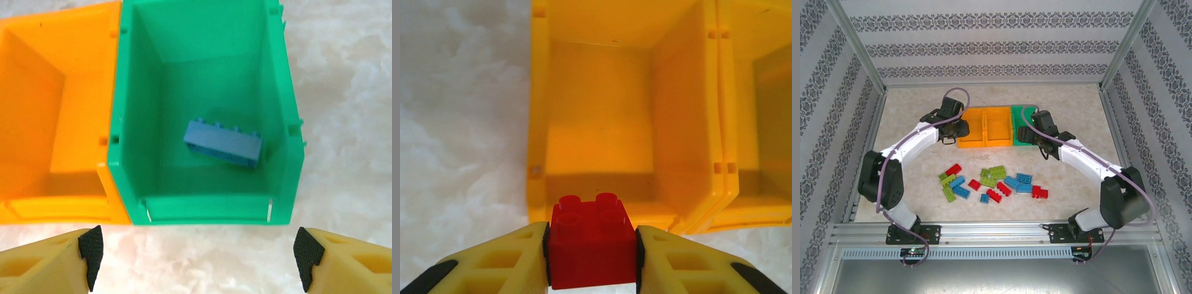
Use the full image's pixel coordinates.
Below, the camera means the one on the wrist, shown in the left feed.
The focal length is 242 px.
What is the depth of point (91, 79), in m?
0.275
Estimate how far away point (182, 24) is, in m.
0.221
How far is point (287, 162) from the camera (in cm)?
14.5
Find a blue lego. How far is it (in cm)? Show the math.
Pixel: (224, 143)
Edges: (185, 132), (260, 152)
Size in pixels = sqrt((260 - 185)^2 + (152 - 132)^2) = 78 px
Actual size ≈ 6.3 cm
Depth = focal length * actual size / size in pixels = 242 * 6.3 / 78 = 19.5 cm
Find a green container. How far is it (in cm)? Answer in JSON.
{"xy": [282, 153], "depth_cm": 15.5}
